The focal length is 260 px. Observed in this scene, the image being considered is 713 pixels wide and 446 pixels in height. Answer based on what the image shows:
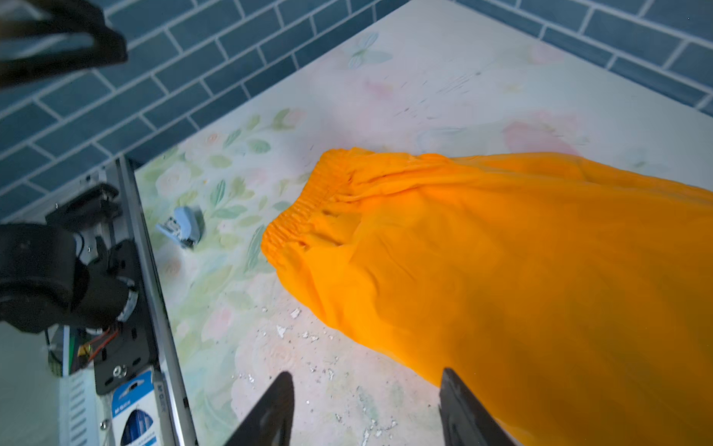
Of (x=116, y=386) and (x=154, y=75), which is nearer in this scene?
(x=116, y=386)

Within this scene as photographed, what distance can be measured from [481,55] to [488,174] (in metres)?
0.301

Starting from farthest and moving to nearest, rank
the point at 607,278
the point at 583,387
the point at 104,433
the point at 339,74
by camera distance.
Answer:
1. the point at 339,74
2. the point at 104,433
3. the point at 607,278
4. the point at 583,387

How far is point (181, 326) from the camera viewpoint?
330mm

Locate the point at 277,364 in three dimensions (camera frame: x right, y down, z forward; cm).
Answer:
(-8.8, 14.9, 28.6)

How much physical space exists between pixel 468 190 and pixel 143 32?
21.35 inches

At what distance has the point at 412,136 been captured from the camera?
407 mm

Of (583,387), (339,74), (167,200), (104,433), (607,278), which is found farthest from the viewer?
(339,74)

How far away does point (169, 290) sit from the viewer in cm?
35.8

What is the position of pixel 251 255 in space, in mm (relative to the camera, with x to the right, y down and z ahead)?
(-145, 43, 359)

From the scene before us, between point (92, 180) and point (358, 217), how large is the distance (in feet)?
1.719

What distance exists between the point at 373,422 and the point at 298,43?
636 mm

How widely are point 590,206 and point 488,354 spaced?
18.0 cm

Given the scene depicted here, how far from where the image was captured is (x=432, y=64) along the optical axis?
48.0 cm

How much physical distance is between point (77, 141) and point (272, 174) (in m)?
0.350

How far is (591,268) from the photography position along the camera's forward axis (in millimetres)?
246

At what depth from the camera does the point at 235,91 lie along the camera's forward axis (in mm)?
551

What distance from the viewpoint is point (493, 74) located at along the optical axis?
0.437 m

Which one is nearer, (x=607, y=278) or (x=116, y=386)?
(x=607, y=278)

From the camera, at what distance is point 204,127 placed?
0.559 metres

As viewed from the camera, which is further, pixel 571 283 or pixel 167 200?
pixel 167 200

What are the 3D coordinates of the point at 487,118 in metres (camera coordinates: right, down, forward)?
(0.200, -0.148, 0.397)

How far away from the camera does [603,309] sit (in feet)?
0.750
